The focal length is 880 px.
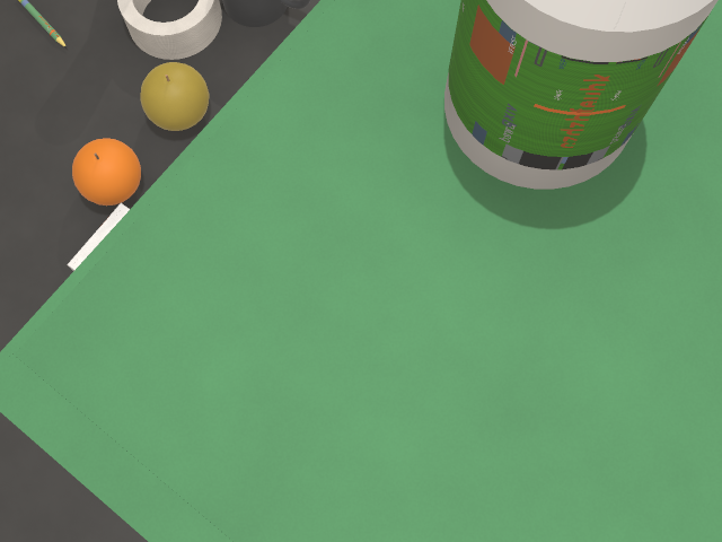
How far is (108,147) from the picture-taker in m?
0.88

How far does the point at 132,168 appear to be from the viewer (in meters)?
0.89

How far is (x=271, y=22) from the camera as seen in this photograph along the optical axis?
39.25 inches

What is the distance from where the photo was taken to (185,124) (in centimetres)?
92.2

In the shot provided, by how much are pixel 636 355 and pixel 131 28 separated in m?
0.81

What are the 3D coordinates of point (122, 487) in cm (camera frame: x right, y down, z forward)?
(-7.0, 6.4, 25.6)

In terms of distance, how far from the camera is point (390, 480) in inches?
10.15

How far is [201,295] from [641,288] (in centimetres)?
13.7

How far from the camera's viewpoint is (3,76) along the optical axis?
38.50 inches

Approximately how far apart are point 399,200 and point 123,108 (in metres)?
0.75

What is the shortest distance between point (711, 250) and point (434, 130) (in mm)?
95

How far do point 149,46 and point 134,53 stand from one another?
0.03 meters

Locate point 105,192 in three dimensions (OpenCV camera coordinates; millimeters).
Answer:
(-258, -79, 881)

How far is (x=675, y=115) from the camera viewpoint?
11.62 inches

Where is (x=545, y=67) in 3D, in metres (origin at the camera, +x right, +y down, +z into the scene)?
(0.046, -0.051, 0.222)

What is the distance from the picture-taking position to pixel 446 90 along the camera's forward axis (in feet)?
0.95

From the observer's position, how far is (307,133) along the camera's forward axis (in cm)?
29.3
